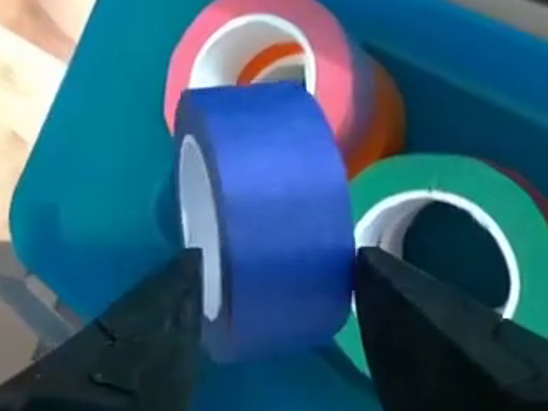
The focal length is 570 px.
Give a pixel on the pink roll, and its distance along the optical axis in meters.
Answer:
(256, 41), 0.171 meters

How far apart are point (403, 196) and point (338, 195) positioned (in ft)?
0.15

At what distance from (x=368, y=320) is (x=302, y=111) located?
0.04 meters

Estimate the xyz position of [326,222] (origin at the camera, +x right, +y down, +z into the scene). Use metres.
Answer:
(0.009, 0.003, 0.104)

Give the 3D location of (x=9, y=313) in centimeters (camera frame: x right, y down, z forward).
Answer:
(-8.0, 3.3, 16.7)

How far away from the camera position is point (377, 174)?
148 mm

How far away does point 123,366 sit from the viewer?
62mm

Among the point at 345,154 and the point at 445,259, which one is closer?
the point at 345,154

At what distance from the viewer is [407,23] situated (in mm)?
151

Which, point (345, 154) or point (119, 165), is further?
point (119, 165)

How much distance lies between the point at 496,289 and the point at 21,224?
155 mm

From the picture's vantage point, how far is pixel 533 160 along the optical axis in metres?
0.18

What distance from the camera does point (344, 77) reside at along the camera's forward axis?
0.500 ft

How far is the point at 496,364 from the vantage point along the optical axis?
0.216 feet

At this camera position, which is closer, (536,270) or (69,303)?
(536,270)

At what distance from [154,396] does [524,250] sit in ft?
0.32

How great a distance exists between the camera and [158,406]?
6.8 cm

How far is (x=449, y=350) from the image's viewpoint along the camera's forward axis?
72 mm
